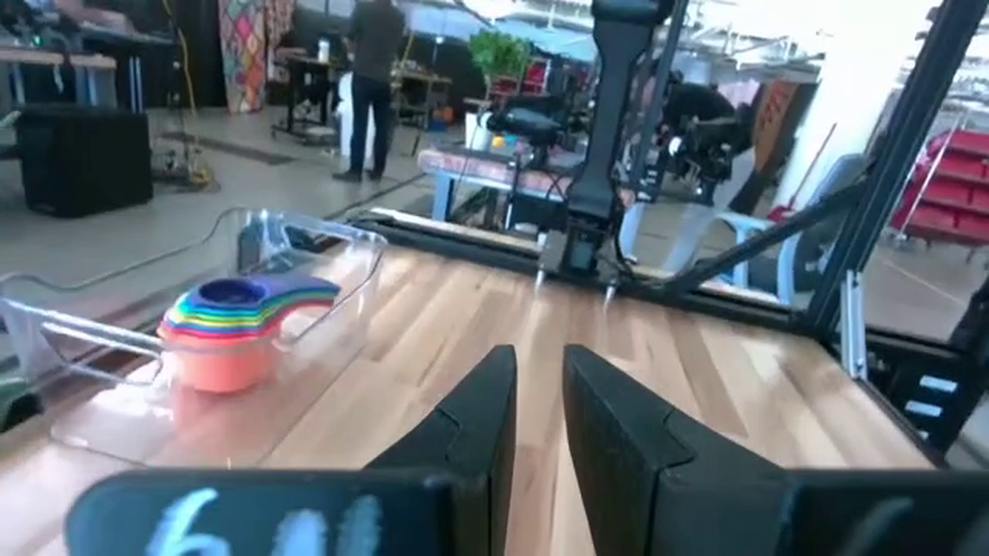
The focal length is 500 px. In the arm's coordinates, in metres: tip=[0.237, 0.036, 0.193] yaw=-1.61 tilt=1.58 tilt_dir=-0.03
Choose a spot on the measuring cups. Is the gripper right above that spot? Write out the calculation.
Measuring cups: pixel (234, 328)
Going straight down, the gripper lands: below the picture
Offset right in the picture: about -0.191 m
Offset up in the picture: about 0.244 m
Picture right, in the arm's axes = (cos(yaw), sin(yaw)) = (cos(-1.61), sin(-1.61)) = (-0.039, -0.999)
Picture up, in the arm's axes = (-sin(yaw), cos(yaw)) = (0.999, -0.039)
Move = offset right * picture right + offset up * picture up = -0.191 * (-0.039, -0.999) + 0.244 * (0.999, -0.039) = (0.251, 0.181) m
New position = tip + move = (0.237, 0.036) + (0.251, 0.181) = (0.488, 0.217) m
Length of the move = sqrt(0.251^2 + 0.181^2) = 0.309 m
Lined up (within 0.02 m)? 0.309 >= 0.02, so no
